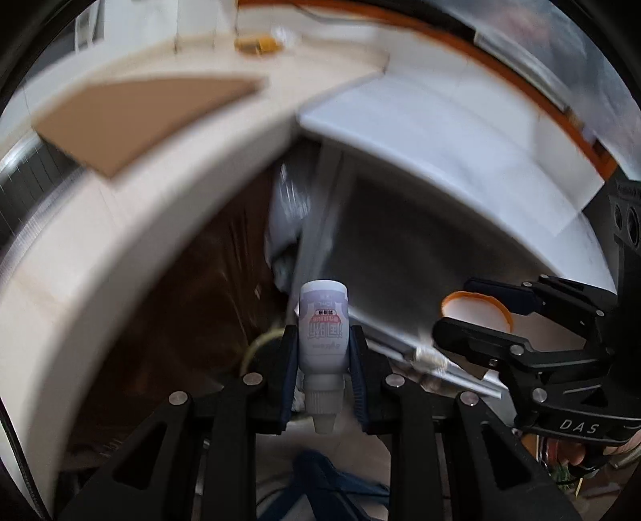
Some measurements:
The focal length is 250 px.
Which is nearer in depth, point (394, 161) or point (405, 71)? Answer in a sentence.
It's point (394, 161).
Please report the distance between the lens and point (450, 235). Give it in centimetres. Tell me briefly.
Somewhere near 21.6 cm.
Is point (367, 78) in front of point (399, 385), as seen from the camera? Return a boolean.
False
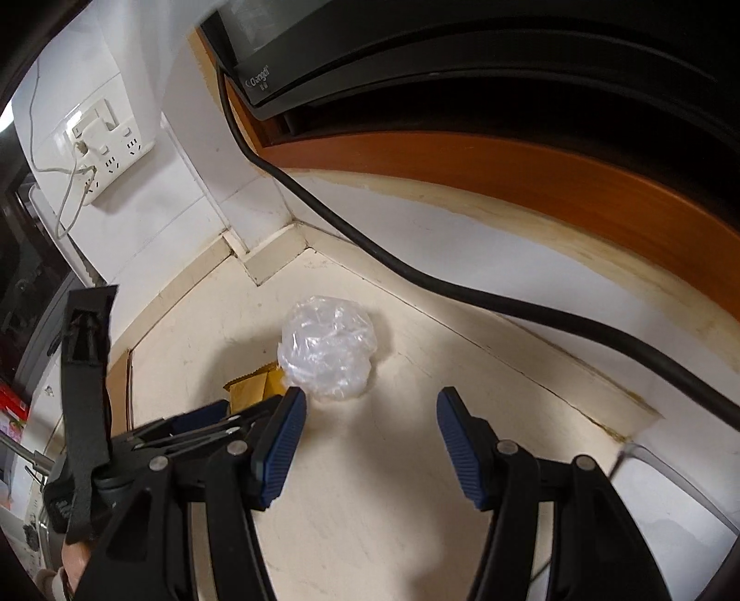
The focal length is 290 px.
Which is nearer in depth, point (430, 353) or point (222, 396)? Answer in a sentence.
It's point (430, 353).
Please report the distance between the lens and point (241, 163). Give it in centimetres. Tell me briefly.
Somewhere near 26.5 cm.
Is point (455, 281) in front of point (385, 312), as seen from the camera? Return a boolean.
True
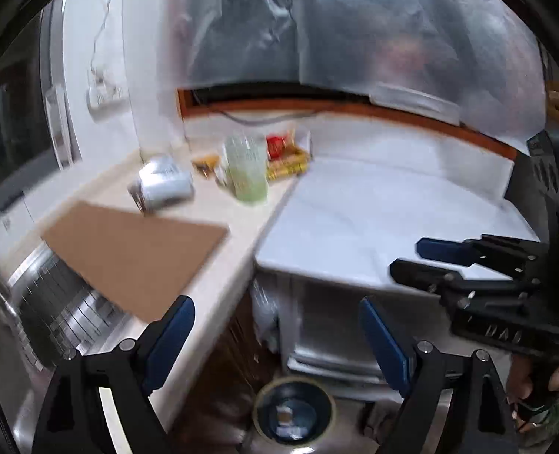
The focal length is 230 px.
Which is nearer in depth, point (134, 259) or point (315, 203)? Answer in a sentence.
It's point (134, 259).
Please report the distance between the lens and point (316, 330). Give it in centimetres. Tell me briefly.
Somewhere near 39.0 cm.
Is point (240, 187) in front of point (383, 289), as seen from the camera? Return a boolean.
False
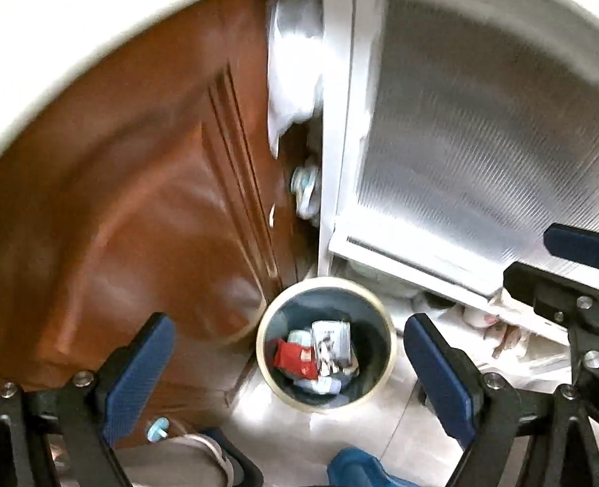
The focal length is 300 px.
Which is nearer in depth, point (342, 198) or point (143, 194)? Answer in a sentence.
It's point (143, 194).
Please report the distance between the lens and point (479, 215). Give it in centimetres. Tell me briefly.
Somewhere near 26.5 cm.
Is point (414, 115) in front of point (431, 206), as seen from the camera? Return a boolean.
True
